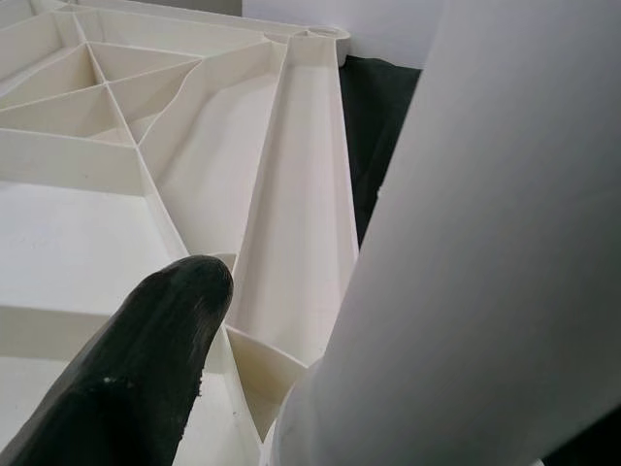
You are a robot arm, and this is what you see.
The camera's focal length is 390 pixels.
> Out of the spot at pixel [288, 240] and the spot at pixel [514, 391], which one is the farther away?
spot at pixel [288, 240]
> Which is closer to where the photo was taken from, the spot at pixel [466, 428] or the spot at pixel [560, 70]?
spot at pixel [560, 70]
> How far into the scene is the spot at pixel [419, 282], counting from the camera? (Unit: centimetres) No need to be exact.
6
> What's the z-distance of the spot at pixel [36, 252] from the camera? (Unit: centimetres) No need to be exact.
15
